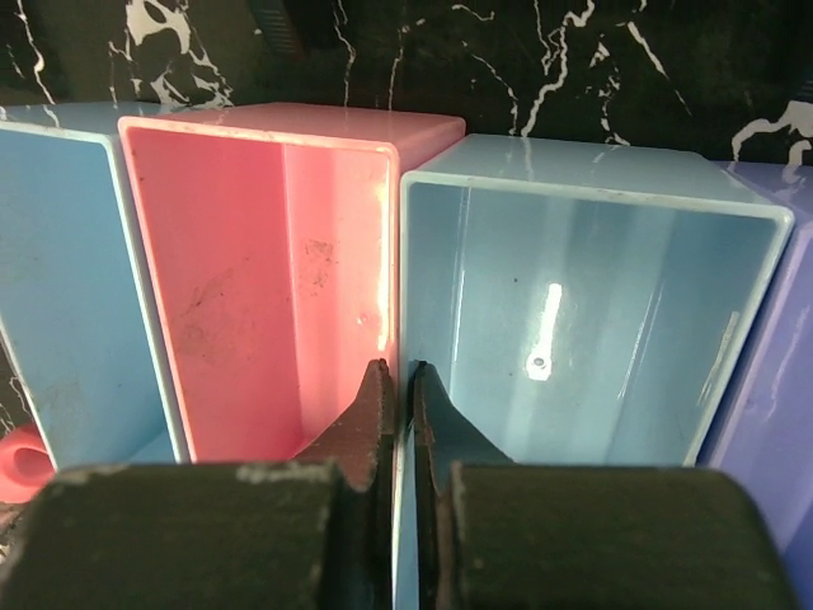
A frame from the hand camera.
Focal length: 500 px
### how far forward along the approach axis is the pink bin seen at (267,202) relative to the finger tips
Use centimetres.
6.7 cm

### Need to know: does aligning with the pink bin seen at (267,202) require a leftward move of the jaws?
yes

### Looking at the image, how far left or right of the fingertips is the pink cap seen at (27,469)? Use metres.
left 0.227 m

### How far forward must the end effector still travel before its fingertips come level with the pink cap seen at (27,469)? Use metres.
0.036 m

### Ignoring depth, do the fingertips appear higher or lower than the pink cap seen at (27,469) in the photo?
higher

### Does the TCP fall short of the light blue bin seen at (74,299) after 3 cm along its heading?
yes

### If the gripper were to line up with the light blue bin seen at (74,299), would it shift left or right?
left

